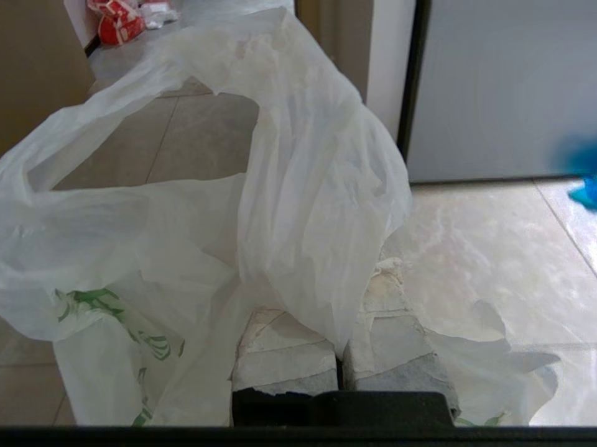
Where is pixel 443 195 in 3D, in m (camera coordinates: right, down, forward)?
(0.431, -0.084, 1.214)

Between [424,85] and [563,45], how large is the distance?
0.320m

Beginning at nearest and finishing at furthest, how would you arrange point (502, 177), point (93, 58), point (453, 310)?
point (453, 310) → point (502, 177) → point (93, 58)

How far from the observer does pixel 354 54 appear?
1186mm

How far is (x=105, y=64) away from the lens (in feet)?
6.793

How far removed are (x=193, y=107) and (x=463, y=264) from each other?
1237mm

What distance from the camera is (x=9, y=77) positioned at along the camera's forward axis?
4.151 feet

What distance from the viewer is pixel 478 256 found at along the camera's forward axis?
3.415ft

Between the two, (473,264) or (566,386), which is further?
(473,264)

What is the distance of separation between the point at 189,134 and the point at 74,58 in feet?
2.227

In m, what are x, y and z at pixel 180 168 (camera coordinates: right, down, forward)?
(-0.409, -0.189, 1.373)

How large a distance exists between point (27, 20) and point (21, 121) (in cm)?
37.6

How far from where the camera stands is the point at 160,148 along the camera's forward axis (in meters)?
1.471

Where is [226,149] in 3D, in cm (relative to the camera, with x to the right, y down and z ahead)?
(-26.2, -26.4, 144.1)

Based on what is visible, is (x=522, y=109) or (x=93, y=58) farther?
(x=93, y=58)

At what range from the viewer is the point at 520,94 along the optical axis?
3.393ft

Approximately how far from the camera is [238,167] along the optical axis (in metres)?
1.359

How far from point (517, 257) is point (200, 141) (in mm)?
1100

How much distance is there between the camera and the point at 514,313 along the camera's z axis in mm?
921

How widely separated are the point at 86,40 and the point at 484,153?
6.979 ft

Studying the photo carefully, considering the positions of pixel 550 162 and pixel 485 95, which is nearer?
pixel 485 95

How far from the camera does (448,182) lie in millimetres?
1248

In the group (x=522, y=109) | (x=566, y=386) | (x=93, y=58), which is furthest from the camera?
(x=93, y=58)
